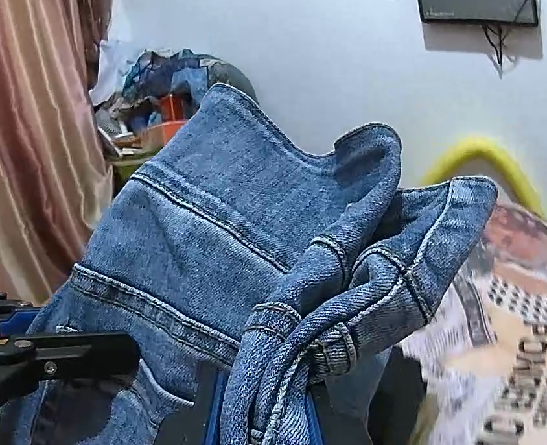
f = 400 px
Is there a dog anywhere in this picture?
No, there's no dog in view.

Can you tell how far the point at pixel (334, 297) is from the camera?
~12.2cm

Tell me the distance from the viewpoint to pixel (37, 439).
~12.5cm

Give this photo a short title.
Blue denim held up indoors

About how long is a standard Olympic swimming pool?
An Olympic swimming pool is 50 metres long.

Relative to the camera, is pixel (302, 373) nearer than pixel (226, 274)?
yes

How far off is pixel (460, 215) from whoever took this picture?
~13.8cm

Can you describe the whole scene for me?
A piece of blue denim clothing is bunched up in front of the camera, with dark gripper parts near the bottom and left edge. Behind it are a pale wall, a shiny pinkish-brown curtain and a heap of cloth and other items. On the right there is a yellow curved shape and some printed fabric or paper with dark lettering.

